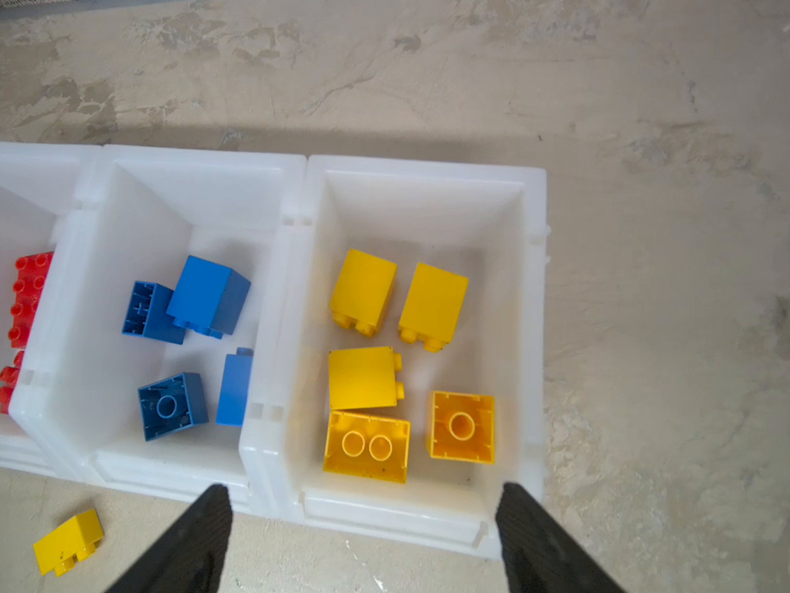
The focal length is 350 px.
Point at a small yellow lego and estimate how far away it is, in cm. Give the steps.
Position in the image: (437, 290)
Edge pixels: (422, 340), (444, 270)
Span in pixels = sqrt((444 - 422)**2 + (340 - 270)**2) = 73 px
Actual span ~ 4.2 cm
Depth = focal length * actual span / span in pixels = 350 * 4.2 / 73 = 20.1 cm
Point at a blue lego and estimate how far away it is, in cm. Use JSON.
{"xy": [211, 290], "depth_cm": 22.4}
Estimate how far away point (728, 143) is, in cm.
24.7
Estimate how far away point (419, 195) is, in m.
0.19
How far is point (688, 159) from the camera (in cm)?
24.7
